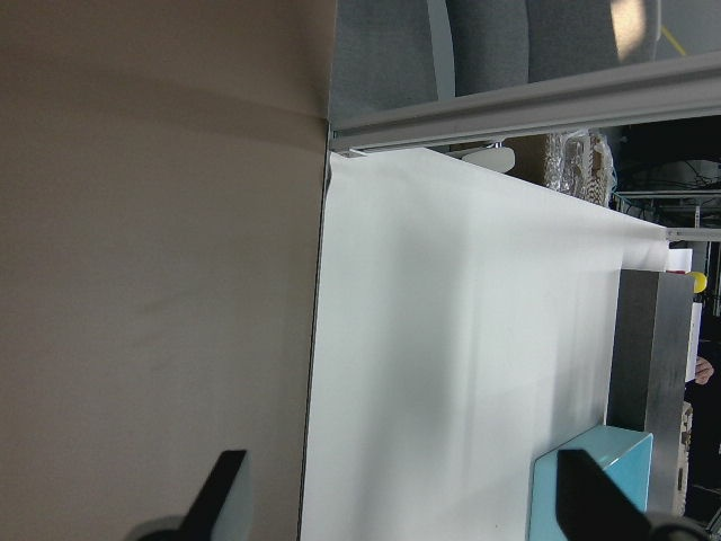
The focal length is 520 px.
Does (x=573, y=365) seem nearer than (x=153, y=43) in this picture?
No

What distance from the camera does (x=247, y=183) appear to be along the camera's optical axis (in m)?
0.436

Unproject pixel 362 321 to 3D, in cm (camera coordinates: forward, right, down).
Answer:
(52.8, 0.0, 5.4)

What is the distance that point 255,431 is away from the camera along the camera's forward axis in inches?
17.15

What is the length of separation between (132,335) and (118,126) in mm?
147

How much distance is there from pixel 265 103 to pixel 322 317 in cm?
19.9

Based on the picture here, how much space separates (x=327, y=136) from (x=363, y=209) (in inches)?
3.29

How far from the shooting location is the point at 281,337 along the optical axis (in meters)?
0.456

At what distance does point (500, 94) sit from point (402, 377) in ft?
1.056

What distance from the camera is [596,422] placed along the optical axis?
961 millimetres

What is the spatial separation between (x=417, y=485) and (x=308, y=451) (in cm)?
17.1

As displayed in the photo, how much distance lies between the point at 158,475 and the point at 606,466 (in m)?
0.742

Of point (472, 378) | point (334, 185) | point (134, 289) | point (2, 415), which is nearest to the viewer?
point (2, 415)

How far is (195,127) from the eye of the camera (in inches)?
15.93

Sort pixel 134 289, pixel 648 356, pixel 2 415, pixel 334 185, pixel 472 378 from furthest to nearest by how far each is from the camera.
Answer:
pixel 648 356
pixel 472 378
pixel 334 185
pixel 134 289
pixel 2 415

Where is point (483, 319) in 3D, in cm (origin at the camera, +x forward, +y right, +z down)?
(68.3, 16.0, 6.7)

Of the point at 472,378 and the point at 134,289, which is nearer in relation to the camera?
the point at 134,289

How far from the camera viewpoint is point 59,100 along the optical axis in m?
0.340

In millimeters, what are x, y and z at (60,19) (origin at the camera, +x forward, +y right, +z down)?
(340, -198, -163)

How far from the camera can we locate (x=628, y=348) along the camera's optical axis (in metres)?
1.045

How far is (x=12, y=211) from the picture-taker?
1.052 feet

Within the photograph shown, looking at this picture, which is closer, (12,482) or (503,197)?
(12,482)

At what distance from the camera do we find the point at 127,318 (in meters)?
0.368
